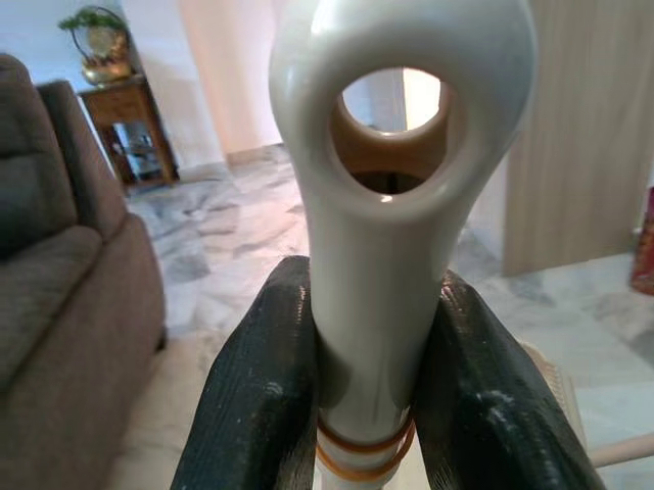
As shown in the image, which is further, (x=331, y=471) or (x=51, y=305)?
(x=51, y=305)

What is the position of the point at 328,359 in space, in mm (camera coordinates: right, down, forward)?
(-1, 19, 70)

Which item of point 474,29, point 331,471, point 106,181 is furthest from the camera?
point 106,181

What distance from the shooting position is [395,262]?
57 mm

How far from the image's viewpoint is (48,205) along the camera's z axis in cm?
86.6

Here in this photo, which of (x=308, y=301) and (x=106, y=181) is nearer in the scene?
(x=308, y=301)

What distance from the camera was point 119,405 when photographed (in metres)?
0.896

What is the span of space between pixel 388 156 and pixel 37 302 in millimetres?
932

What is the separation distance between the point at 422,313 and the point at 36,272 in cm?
95.0

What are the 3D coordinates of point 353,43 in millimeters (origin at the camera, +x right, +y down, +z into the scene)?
(3, -28, 58)

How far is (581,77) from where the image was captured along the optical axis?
3.419 feet

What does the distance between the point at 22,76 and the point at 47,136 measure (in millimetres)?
118

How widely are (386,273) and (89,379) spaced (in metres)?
0.959

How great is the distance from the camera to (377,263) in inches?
2.23

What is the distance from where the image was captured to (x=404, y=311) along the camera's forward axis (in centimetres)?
6.2

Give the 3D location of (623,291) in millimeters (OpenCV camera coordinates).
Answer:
(824, 131, 1174)

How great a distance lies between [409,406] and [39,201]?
1.000 metres

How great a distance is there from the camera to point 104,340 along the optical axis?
34.42 inches

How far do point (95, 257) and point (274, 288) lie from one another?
0.964m

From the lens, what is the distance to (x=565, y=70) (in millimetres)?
1030

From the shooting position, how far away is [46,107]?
34.69 inches

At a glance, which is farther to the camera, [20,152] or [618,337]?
[618,337]

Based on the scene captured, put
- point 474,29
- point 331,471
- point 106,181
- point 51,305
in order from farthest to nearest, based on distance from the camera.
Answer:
point 106,181, point 51,305, point 331,471, point 474,29
